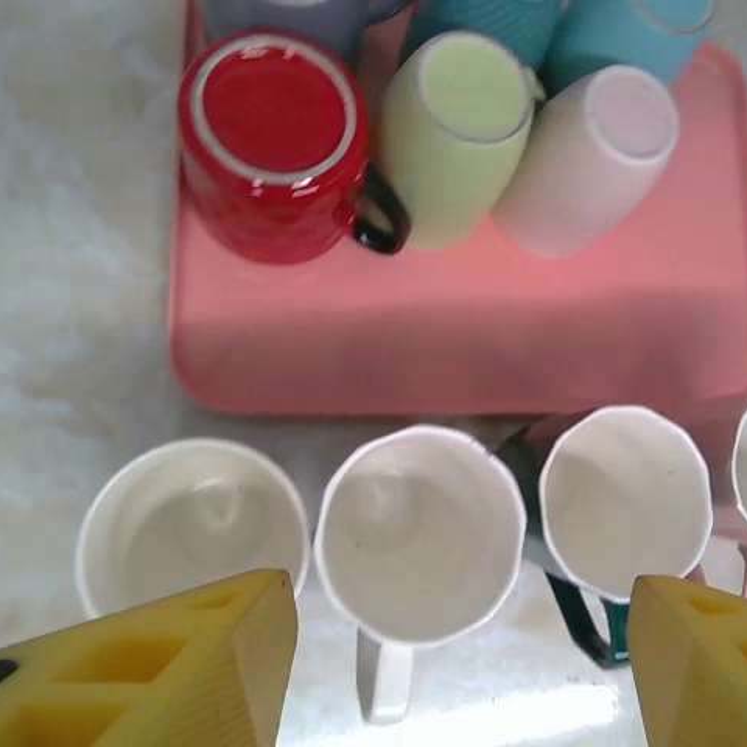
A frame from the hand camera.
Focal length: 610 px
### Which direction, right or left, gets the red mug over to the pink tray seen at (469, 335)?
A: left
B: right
B

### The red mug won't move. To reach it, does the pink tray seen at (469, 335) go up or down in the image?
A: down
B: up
B

